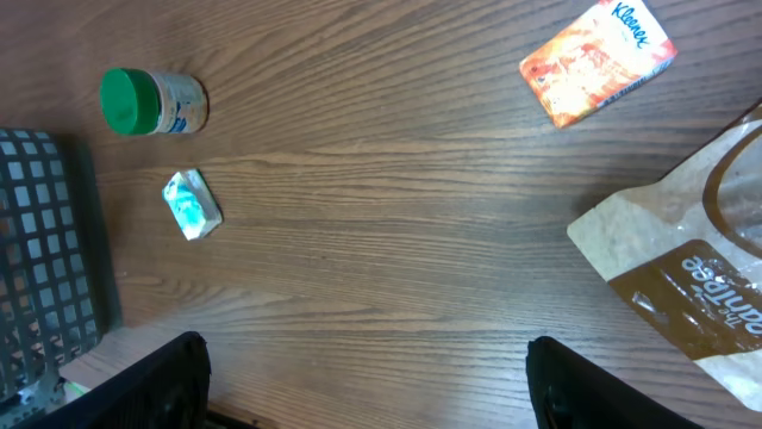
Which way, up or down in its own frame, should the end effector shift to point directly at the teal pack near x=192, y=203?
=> Down.
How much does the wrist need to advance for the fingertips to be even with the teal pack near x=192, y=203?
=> 343 mm.
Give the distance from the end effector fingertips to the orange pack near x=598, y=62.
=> 234 mm.
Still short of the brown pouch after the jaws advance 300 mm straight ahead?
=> No.
